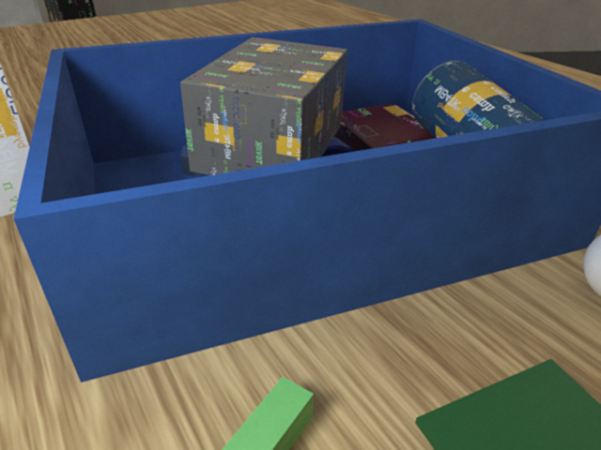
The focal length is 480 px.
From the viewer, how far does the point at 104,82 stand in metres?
0.474

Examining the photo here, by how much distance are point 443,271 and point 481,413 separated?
0.110m

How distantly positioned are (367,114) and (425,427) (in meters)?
0.327

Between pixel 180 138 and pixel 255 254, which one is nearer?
pixel 255 254

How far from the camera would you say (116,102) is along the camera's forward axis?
0.488 metres

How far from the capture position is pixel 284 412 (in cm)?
25.1

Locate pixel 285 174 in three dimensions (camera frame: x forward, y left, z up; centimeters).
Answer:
(25.9, 0.8, 2.7)

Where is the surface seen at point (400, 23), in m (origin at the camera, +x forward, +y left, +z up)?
(0.547, -0.114, 0.229)

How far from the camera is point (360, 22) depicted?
3.502 ft

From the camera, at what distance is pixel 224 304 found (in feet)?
0.970

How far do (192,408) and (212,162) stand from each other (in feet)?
0.532

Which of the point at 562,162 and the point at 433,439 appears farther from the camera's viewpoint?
the point at 562,162

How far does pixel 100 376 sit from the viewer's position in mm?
293

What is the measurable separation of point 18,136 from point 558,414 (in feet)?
1.471

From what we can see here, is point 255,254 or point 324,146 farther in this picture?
point 324,146

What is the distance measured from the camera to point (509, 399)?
27.6 centimetres

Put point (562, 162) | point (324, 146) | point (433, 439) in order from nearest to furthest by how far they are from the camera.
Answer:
point (433, 439) < point (562, 162) < point (324, 146)

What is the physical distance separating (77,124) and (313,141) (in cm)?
24.0

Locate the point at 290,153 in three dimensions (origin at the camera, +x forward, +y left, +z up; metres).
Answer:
(0.315, 0.006, 0.047)

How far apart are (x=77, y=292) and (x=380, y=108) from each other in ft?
1.202

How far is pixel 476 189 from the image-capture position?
1.040ft

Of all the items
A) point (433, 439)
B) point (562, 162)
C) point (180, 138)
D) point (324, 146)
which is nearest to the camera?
point (433, 439)

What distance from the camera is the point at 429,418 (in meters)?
0.266
